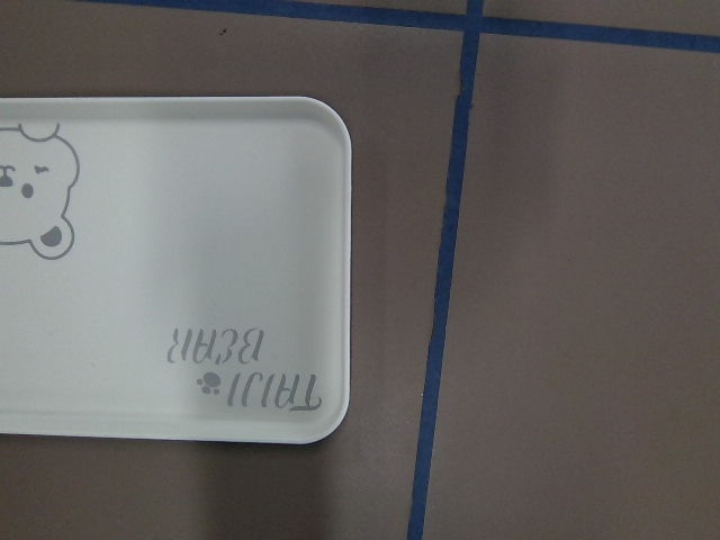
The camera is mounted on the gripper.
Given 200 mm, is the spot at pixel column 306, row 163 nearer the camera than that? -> No.
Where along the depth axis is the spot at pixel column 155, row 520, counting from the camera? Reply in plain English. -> 363 mm or so.
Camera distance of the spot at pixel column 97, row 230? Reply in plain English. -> Maybe 348 mm.
